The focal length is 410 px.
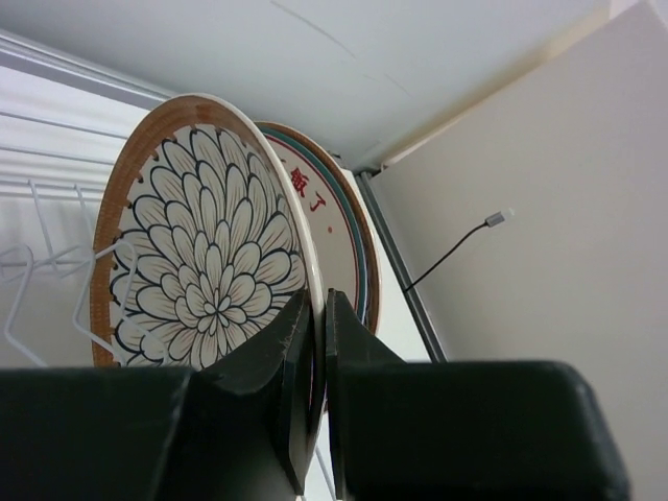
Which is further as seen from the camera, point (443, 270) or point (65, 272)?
point (443, 270)

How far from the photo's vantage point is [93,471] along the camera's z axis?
0.029 metres

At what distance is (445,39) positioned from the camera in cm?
64.1

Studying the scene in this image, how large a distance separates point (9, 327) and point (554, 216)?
82.4 cm

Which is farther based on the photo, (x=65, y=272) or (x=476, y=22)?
(x=476, y=22)

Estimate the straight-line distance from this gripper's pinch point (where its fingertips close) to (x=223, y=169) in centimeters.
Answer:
9.4

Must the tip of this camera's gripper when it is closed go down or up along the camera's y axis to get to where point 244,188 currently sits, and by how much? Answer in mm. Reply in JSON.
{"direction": "up", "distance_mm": 49}

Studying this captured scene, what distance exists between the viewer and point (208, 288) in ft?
0.707

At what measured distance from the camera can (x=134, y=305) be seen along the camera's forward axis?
228 millimetres

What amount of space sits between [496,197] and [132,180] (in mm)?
760

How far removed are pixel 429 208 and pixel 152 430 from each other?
918mm

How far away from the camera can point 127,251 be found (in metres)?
0.230

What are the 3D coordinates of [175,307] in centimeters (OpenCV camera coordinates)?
(-8.8, 3.1, 22.2)

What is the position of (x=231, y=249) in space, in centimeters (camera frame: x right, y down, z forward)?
(-5.5, 0.0, 21.0)

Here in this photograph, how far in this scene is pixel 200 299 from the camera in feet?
0.712

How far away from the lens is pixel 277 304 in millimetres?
201

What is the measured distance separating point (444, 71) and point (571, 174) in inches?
12.17

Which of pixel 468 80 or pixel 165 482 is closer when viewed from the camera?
pixel 165 482

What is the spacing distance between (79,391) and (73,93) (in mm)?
430

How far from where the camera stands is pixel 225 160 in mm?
201

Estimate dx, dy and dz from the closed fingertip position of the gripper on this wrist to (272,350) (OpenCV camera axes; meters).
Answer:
(-0.008, 0.003, -0.059)

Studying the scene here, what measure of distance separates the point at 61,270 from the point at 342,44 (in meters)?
0.455

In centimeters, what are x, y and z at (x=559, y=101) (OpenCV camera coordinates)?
(42.4, -28.5, 77.4)

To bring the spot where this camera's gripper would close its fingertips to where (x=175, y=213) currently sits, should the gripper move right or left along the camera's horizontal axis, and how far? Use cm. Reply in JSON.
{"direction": "left", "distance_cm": 8.1}

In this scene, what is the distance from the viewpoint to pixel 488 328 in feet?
2.788

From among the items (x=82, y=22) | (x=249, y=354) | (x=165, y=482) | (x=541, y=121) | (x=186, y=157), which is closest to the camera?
(x=165, y=482)

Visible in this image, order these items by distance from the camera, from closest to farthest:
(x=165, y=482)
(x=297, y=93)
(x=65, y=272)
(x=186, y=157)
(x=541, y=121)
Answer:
(x=165, y=482) < (x=186, y=157) < (x=65, y=272) < (x=297, y=93) < (x=541, y=121)
